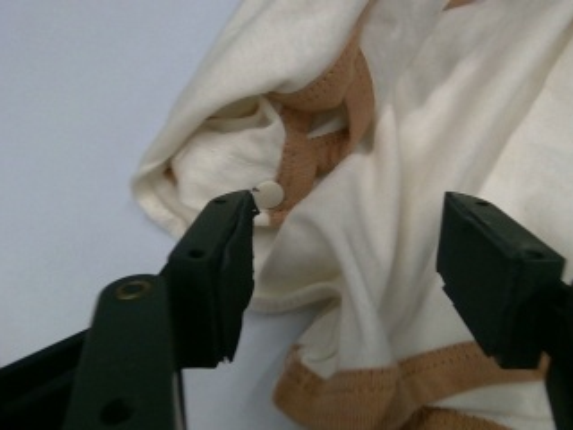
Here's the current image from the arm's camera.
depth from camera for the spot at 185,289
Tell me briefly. About 71mm.
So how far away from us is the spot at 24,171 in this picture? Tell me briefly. Estimated at 157mm.
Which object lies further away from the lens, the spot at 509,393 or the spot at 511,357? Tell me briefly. It would be the spot at 509,393.
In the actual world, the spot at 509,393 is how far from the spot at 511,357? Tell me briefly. Around 38mm, point to point.
